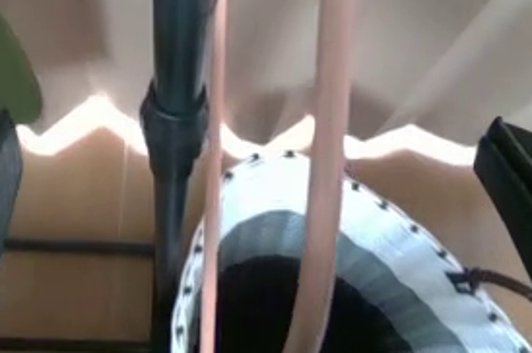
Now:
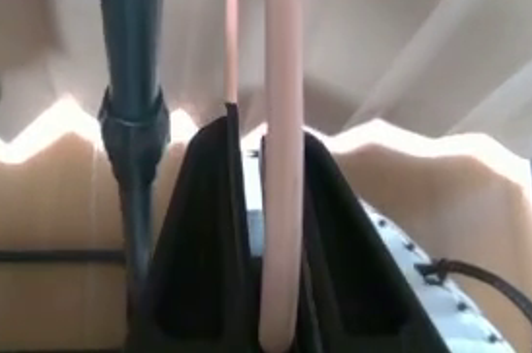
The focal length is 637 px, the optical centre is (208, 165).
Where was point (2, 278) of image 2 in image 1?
[31, 266]
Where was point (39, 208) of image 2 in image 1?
[70, 199]
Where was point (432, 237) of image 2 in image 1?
[464, 246]
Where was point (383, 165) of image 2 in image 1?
[415, 172]
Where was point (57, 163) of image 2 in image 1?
[88, 156]
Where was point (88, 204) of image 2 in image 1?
[117, 197]
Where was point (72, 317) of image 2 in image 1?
[97, 308]
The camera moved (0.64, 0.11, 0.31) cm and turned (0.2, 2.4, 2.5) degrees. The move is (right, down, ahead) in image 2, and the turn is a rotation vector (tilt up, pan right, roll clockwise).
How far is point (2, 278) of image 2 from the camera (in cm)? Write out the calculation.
Same point in image 1: (31, 266)
Lens distortion: small
With the camera's turn undone = (31, 266) rotated by (-0.2, -2.4, -2.5) degrees = (7, 278)
Disparity in x = 7 - 2 = 5 px, too small to triangulate
Depth by eye ≈ 97.5 cm
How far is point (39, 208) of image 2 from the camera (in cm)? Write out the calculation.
Same point in image 1: (70, 199)
Lens distortion: small
With the camera's turn undone = (70, 199) rotated by (-0.2, -2.4, -2.5) degrees = (43, 208)
Disparity in x = 43 - 39 = 4 px, too small to triangulate
Depth by eye ≈ 100.7 cm
